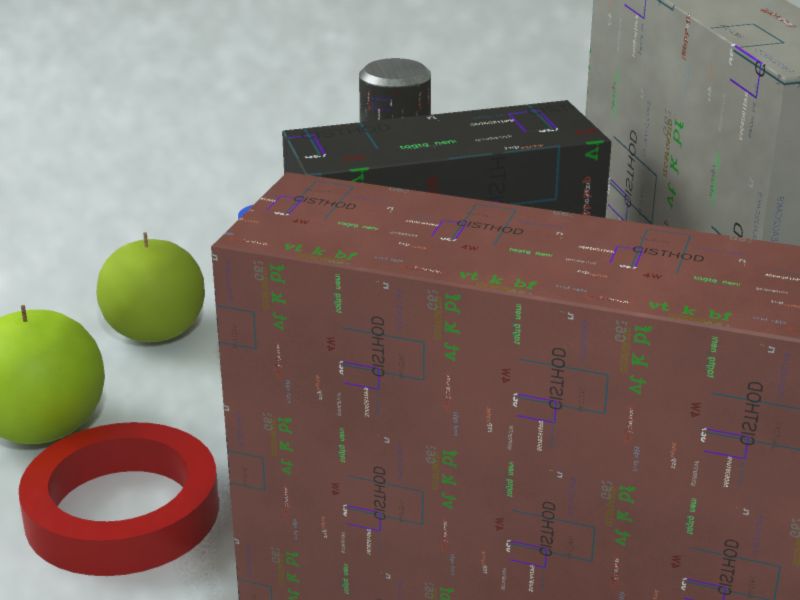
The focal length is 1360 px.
Give the depth of the spot at <315, 52> relative to the camera. Use a full sentence.
From where the picture was taken, the spot at <315, 52> is about 143.2 centimeters away.
Give the depth of the spot at <172, 207> relative to the camera. Use a full sentence.
From where the picture was taken, the spot at <172, 207> is about 110.5 centimeters away.
Give the depth of the spot at <462, 367> relative to the camera. Use a full sentence.
From where the picture was taken, the spot at <462, 367> is about 41.2 centimeters away.
Give the depth of the spot at <258, 595> relative to the camera. Use a full sentence.
From where the picture was taken, the spot at <258, 595> is about 48.8 centimeters away.
Give the depth of the spot at <460, 353> relative to the camera. Use a full sentence.
From where the picture was taken, the spot at <460, 353> is about 41.0 centimeters away.
Give the depth of the spot at <475, 122> relative to the camera. Use a full sentence.
From where the picture was taken, the spot at <475, 122> is about 71.2 centimeters away.
Estimate depth: the spot at <422, 47>. Use a full sentence.
The spot at <422, 47> has a depth from the camera of 144.5 centimeters.
How far is the spot at <422, 47> to the spot at <315, 52>? Use a full sentence.
Going straight from the spot at <422, 47> to the spot at <315, 52> covers 11.4 centimeters.
